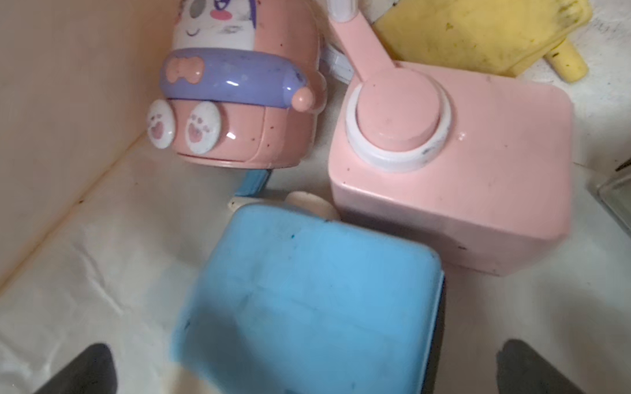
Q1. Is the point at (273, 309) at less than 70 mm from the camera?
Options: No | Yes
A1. No

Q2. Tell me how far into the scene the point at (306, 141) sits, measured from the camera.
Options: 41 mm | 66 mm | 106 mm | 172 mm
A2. 172 mm

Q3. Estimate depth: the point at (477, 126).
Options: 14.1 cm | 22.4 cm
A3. 14.1 cm

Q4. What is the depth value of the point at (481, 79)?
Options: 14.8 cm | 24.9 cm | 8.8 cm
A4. 14.8 cm

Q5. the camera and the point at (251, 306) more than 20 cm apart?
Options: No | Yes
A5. No

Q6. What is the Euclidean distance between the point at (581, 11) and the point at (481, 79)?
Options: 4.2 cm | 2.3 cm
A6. 4.2 cm

